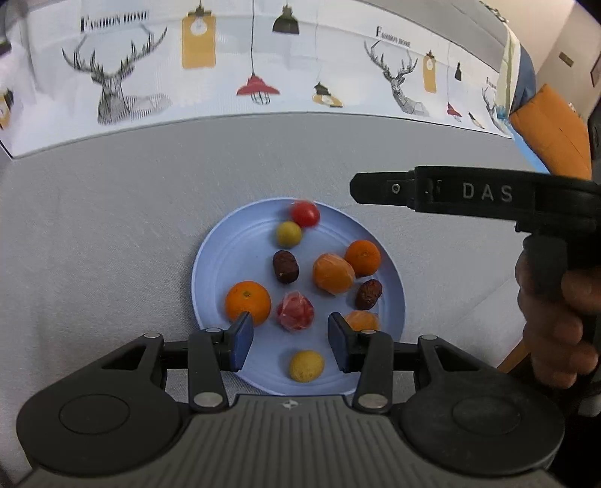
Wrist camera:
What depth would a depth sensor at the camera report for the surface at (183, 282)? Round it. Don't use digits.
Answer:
Twenty-four centimetres
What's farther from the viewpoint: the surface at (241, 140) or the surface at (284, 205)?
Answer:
The surface at (241, 140)
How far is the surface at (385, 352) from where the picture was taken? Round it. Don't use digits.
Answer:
Eight centimetres
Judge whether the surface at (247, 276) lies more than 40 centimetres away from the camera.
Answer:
No
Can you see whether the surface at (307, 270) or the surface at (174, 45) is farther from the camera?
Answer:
The surface at (174, 45)
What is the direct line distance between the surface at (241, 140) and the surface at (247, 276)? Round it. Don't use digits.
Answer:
Twenty-one centimetres
